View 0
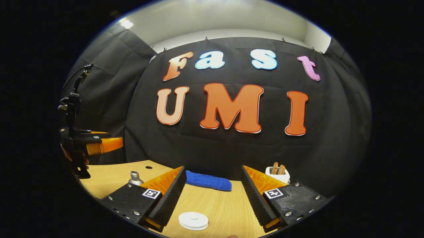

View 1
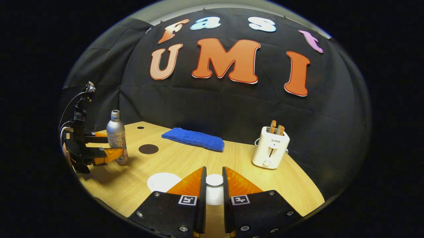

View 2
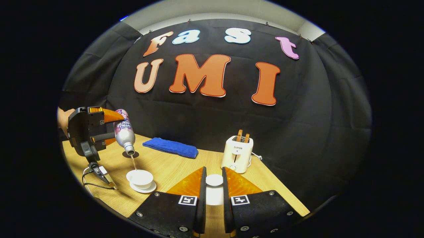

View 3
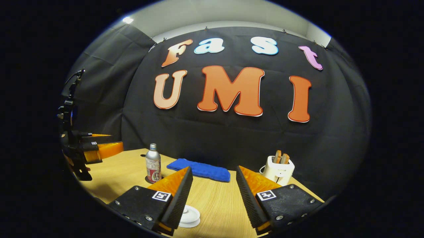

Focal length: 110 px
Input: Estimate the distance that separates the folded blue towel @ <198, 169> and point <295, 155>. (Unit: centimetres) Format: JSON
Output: {"value_cm": 56.3}
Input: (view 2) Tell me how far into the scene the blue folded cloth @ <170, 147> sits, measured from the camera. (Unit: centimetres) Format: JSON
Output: {"value_cm": 60.8}
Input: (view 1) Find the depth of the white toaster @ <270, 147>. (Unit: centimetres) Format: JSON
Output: {"value_cm": 33.8}
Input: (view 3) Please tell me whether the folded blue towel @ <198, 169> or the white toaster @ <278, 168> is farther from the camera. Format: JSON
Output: {"value": "folded blue towel"}
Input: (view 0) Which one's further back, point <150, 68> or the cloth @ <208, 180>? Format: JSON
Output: {"value": "point <150, 68>"}
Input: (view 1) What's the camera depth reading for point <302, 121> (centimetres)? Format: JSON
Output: {"value_cm": 42.5}
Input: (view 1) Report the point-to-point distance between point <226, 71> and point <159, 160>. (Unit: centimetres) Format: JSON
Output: {"value_cm": 58.6}
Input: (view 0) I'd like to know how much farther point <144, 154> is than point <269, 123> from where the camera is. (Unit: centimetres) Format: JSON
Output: {"value_cm": 23.2}
